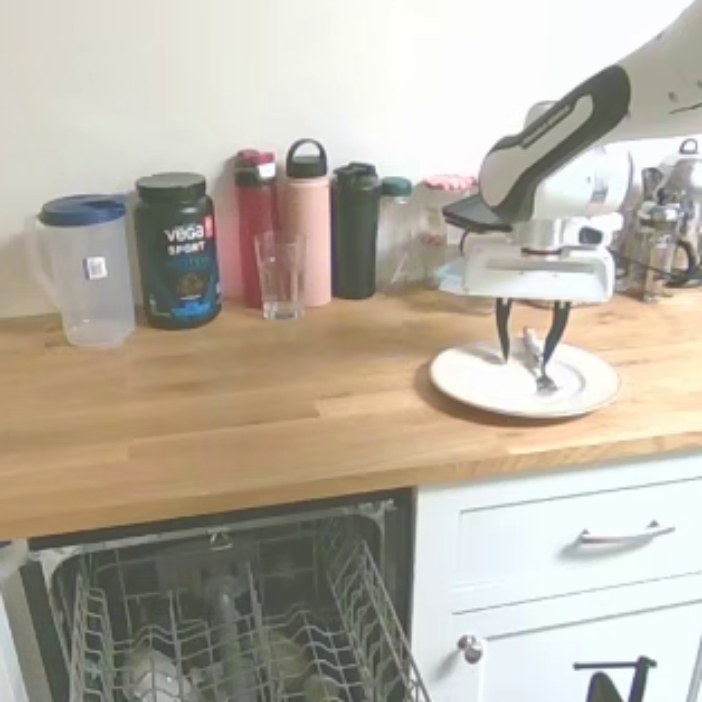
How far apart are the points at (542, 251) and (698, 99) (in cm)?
36.3
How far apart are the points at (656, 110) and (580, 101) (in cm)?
8.0
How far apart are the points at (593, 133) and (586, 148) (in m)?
0.028
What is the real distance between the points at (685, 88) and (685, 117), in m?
0.032
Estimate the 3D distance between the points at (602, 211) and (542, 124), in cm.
16.1
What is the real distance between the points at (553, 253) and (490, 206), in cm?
16.7
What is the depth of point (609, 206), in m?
1.045
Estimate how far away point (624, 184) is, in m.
1.029
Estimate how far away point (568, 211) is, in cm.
103.8
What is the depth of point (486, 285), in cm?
120.5
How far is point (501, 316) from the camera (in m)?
1.228
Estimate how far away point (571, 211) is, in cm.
103.9
